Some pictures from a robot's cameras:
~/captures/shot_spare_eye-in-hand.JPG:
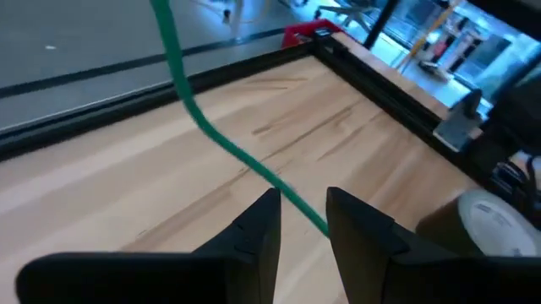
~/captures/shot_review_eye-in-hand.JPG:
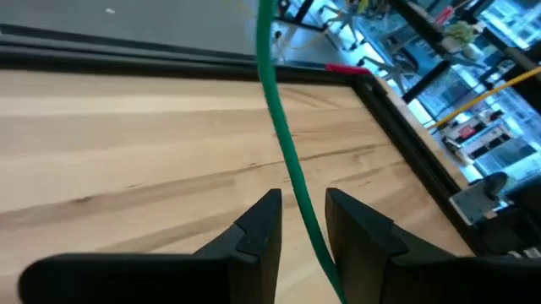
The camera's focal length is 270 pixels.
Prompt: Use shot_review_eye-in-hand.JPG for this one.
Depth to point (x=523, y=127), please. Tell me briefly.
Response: 102.7 in or so.

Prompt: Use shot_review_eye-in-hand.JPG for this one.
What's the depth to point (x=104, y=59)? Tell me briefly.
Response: That's 11.3 in.

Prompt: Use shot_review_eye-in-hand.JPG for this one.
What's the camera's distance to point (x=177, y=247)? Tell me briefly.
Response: I'd estimate 9.0 in.

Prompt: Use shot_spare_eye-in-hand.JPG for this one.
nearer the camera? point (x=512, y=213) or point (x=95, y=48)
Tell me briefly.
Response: Pretty sure it's point (x=512, y=213).

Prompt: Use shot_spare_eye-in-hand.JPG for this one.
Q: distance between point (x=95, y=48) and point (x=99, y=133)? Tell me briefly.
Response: ~66.4 in

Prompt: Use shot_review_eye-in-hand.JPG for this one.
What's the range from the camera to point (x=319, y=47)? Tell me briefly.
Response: Around 110.3 in.

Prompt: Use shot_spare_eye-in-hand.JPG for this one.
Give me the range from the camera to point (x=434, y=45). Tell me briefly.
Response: The depth is 108.4 in.

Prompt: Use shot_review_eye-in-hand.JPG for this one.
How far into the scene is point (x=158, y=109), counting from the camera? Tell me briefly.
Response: About 11.9 in.

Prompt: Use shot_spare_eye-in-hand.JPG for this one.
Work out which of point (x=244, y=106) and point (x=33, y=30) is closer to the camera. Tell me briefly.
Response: Should be point (x=244, y=106).

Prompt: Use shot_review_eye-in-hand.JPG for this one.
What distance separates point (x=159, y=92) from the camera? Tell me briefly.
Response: About 12.4 in from the camera.

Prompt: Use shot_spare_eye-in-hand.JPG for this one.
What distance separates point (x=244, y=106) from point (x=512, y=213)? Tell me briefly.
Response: That's roughly 14.5 in.

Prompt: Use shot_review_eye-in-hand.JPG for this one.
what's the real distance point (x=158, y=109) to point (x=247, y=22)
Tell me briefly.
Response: Best guess: 91.5 in.

